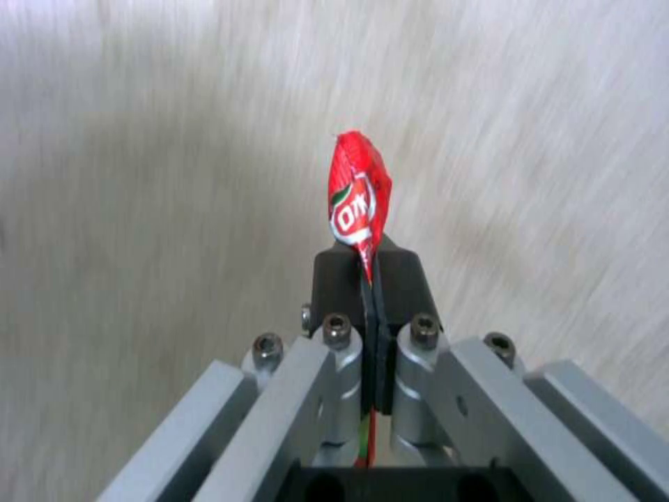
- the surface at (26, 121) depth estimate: 8.3in
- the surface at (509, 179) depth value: 7.2in
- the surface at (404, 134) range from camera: 7.7in
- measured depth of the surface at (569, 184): 7.1in
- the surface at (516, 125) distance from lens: 7.7in
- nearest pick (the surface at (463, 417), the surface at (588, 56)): the surface at (463, 417)
